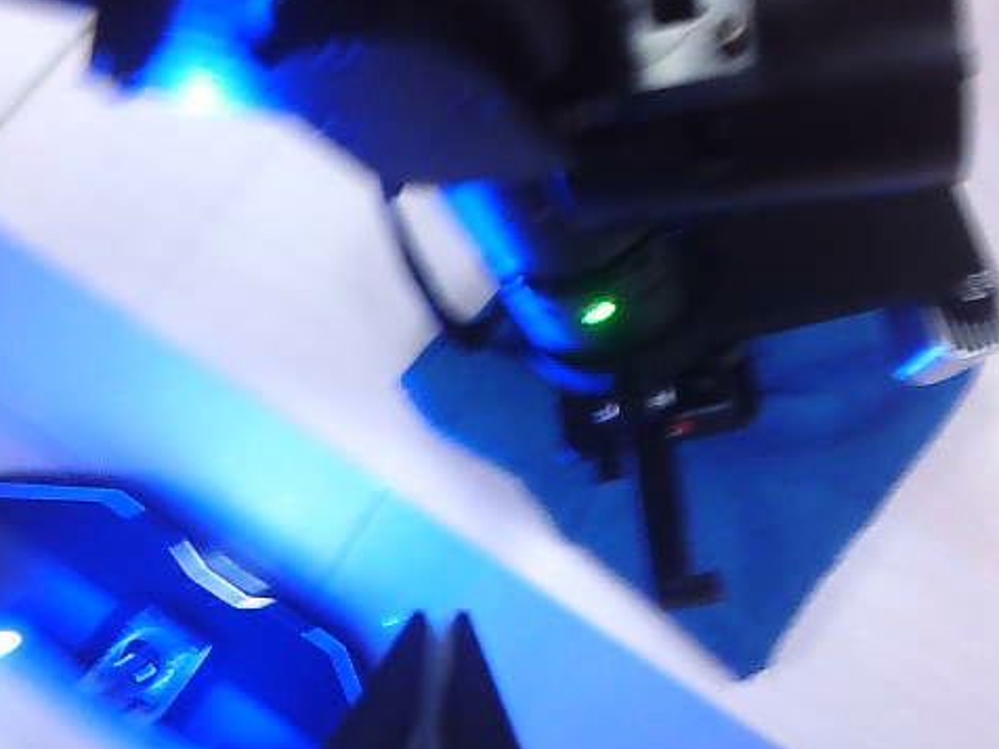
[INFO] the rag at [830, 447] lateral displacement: 11.5 centimetres to the right.
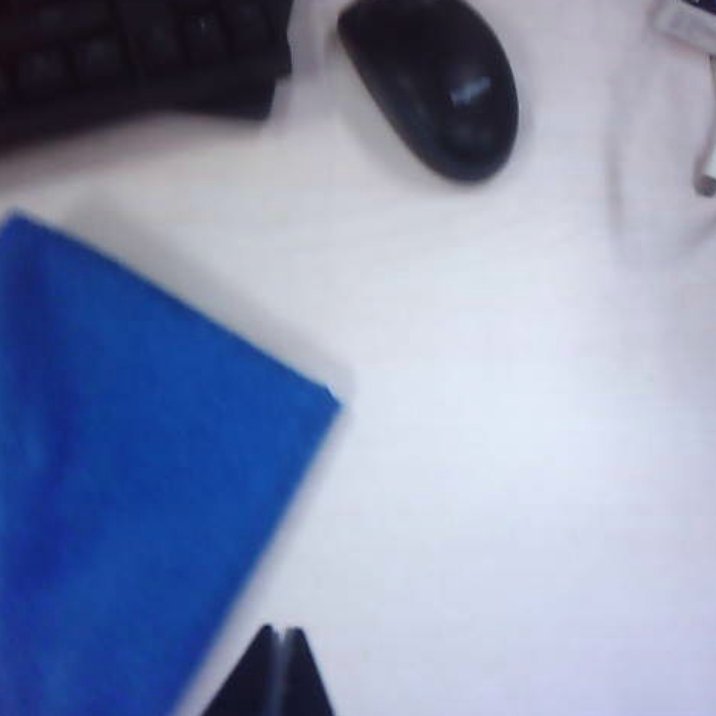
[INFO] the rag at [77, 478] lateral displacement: 9.9 centimetres to the left.
